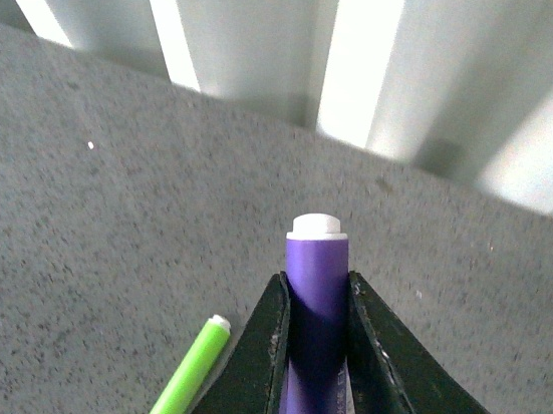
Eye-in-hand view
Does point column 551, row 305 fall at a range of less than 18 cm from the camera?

no

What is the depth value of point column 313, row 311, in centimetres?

8.9 cm

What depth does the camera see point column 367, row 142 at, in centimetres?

31.1 cm

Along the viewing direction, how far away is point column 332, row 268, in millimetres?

91 mm

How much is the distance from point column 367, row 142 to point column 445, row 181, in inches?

2.8 in

